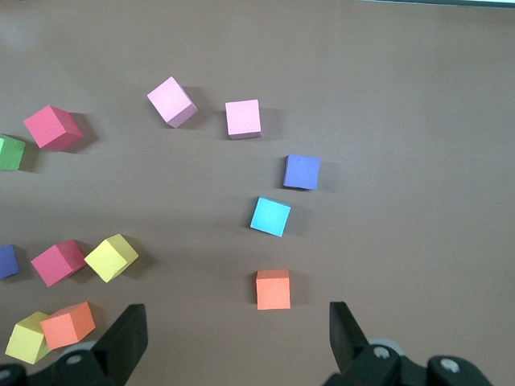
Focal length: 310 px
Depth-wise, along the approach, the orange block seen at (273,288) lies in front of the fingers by 40.2 centimetres.
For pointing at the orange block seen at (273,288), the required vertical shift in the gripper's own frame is down.
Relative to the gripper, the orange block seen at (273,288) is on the right.
